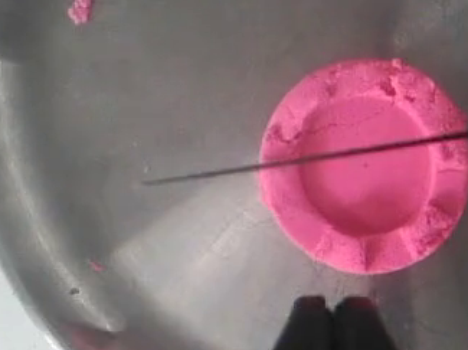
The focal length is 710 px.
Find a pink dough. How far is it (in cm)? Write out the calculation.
Pixel: (366, 164)
Edges: (290, 89), (444, 243)
Apparent span = √((444 − 290)² + (243 − 89)²) = 218 px
Physical span ≈ 6.2 cm
Depth = focal length × physical span / apparent span = 710 × 6.2 / 218 = 20.2 cm
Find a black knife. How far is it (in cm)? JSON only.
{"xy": [441, 134], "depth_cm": 20.0}
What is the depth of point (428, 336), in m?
0.222
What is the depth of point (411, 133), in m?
0.202
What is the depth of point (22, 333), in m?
0.232
